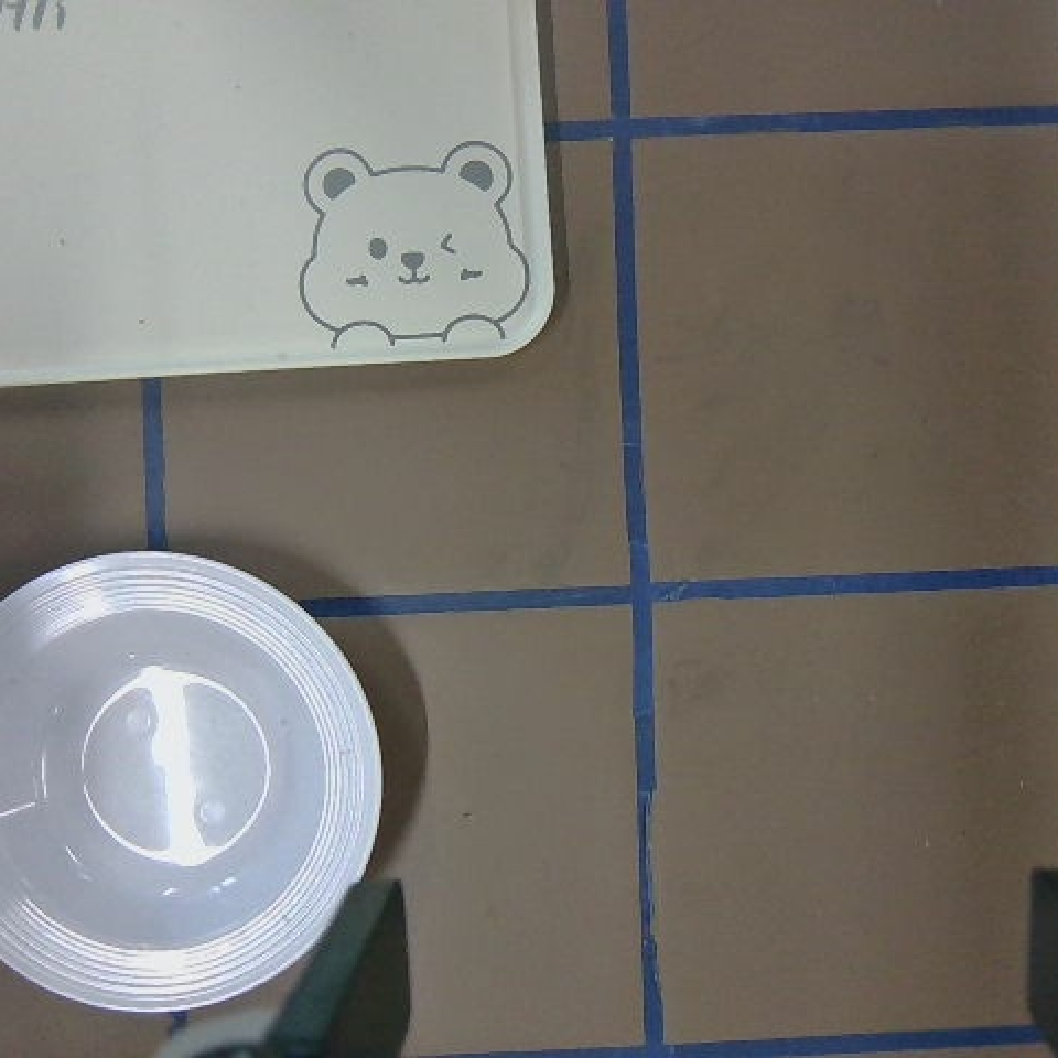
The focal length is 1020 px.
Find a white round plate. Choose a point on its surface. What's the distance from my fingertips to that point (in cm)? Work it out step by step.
Where the fingertips would meet: pixel (712, 905), depth ≈ 16.0 cm
White round plate: pixel (153, 750), depth ≈ 51.7 cm
Ahead = object depth − fingertip depth = 51.7 − 16.0 = 35.7 cm
Right of the fingertips ≈ -26.0 cm
Down from the fingertips ≈ 5.6 cm
Distance = √(ahead² + right² + down²) = √(35.7² + (-26.0)² + 5.6²) = 44.5 cm
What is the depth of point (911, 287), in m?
0.530
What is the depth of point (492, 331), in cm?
52.3
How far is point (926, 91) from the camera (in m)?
0.529
